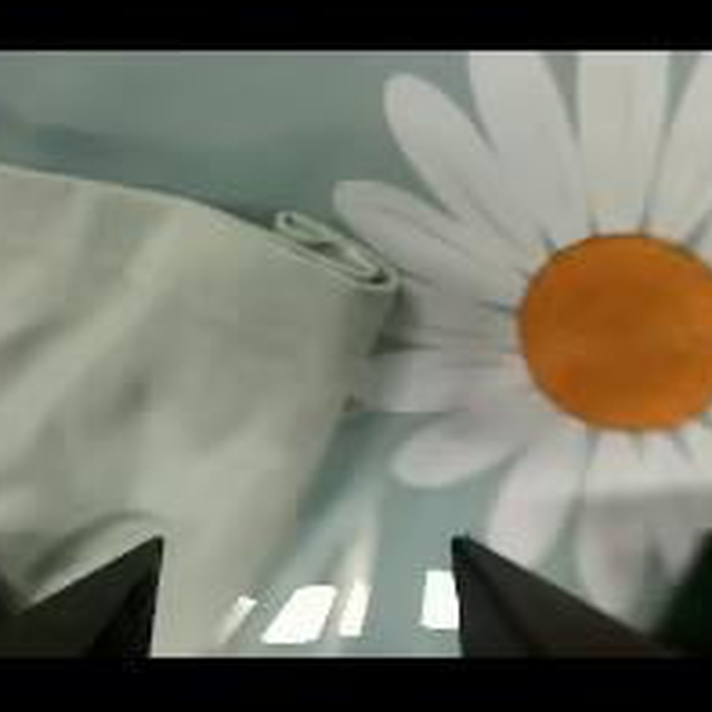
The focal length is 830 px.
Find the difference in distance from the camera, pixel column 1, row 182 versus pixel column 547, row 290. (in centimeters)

4.1

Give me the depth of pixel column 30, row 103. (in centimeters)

19.2

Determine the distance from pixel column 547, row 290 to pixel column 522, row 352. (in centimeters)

1.4

